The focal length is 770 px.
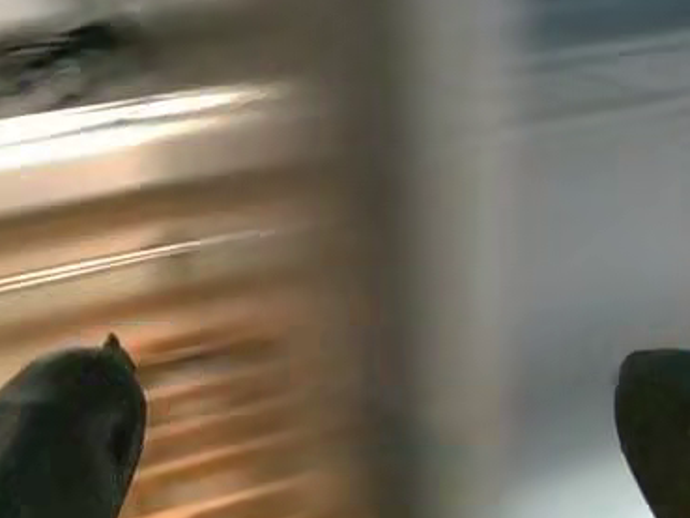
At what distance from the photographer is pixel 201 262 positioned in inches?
23.40

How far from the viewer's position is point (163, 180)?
21.80 inches

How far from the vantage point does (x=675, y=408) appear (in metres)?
0.086

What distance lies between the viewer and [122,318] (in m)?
0.589

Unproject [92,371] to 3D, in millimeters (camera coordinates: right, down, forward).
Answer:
(-29, 13, 87)

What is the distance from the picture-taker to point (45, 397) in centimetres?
7.7

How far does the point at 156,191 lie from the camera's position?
0.558 m

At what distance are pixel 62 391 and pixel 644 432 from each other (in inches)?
2.72

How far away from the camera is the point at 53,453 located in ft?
0.232

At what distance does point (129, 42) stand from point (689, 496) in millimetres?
829

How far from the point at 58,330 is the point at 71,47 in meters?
0.380

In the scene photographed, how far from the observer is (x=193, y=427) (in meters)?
0.509

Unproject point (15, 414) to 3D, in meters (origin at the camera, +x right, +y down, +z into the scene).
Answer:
(-0.032, 0.015, 0.072)

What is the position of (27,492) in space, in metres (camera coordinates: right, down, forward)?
(-0.028, 0.021, 0.065)

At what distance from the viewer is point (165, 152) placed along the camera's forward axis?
54.5 centimetres
